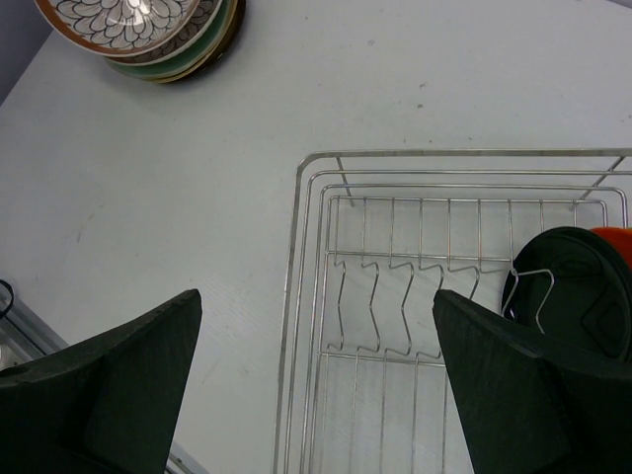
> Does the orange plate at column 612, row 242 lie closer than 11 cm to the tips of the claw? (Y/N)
N
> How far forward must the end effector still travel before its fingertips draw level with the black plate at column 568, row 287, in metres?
0.104
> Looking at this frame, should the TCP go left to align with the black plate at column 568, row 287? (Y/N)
N
